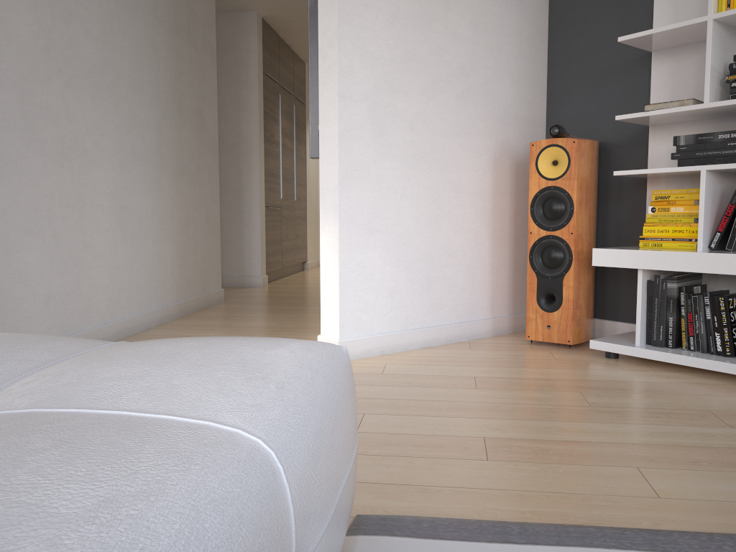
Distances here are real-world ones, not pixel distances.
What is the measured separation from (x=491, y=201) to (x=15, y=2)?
91.8 inches

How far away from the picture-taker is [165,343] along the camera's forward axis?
1.00 metres

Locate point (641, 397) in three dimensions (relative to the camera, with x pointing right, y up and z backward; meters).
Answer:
(0.97, -0.43, -2.26)

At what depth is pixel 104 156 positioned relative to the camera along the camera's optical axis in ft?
10.6

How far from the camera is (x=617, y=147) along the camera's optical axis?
327 centimetres

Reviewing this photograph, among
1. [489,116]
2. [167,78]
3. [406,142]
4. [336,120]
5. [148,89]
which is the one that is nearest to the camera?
[336,120]

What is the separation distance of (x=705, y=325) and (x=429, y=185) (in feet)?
4.44

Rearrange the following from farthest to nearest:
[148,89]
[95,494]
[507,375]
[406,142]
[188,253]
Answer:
[188,253] > [148,89] > [406,142] > [507,375] > [95,494]

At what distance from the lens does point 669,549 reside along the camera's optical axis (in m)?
1.20

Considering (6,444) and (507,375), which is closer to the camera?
(6,444)

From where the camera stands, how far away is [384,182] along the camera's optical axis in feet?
9.60

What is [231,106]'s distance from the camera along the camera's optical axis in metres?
5.84

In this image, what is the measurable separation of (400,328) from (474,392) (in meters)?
0.77

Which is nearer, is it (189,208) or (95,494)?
(95,494)

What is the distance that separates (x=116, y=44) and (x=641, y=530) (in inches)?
129

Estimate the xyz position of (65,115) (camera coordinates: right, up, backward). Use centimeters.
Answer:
(-138, 73, -290)

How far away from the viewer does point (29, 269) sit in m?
2.66

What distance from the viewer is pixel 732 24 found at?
8.66 ft

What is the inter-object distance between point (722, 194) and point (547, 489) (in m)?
1.86

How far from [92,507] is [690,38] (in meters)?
3.13

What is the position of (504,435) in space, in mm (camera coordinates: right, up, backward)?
(398, -468, -1864)

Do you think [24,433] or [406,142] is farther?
[406,142]

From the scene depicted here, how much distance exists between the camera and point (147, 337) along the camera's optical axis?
11.2ft
